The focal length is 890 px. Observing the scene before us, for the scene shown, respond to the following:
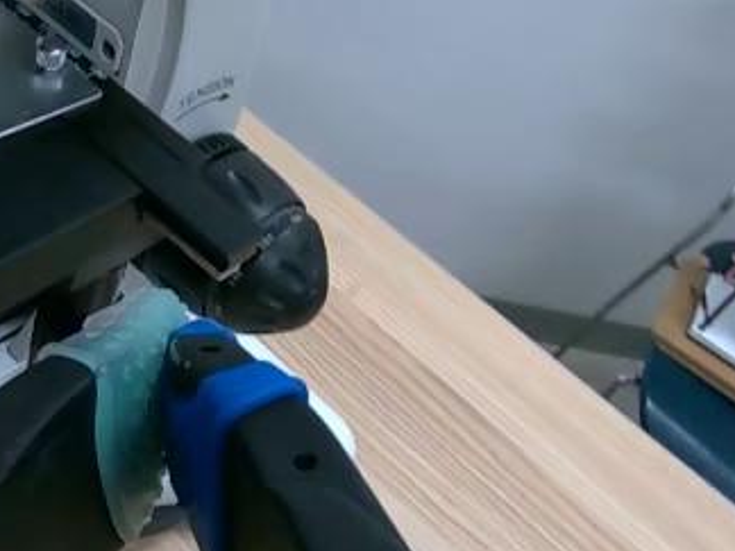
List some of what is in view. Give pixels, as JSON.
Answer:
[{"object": "stage knob", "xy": [257, 241]}]

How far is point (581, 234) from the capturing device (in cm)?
147.9

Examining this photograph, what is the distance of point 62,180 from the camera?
19.2cm

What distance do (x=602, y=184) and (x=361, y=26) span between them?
48.0cm

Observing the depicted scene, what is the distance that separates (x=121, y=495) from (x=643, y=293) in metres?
1.57

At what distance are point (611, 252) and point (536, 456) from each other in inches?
43.50

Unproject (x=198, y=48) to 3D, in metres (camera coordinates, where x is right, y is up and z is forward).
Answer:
(-0.047, 0.062, 0.245)

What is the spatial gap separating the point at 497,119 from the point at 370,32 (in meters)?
0.25

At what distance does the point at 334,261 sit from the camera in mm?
507

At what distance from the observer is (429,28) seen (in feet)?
3.83

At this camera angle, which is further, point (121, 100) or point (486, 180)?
point (486, 180)

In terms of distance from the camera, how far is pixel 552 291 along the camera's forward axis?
1.57 metres

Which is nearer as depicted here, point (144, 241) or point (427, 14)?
point (144, 241)

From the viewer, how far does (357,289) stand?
498mm

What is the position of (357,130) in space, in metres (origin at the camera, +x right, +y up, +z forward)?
(-0.018, 0.202, 1.273)

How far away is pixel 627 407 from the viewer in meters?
1.10

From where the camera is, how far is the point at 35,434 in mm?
91

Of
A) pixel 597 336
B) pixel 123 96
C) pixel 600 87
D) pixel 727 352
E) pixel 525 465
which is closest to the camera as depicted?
pixel 123 96
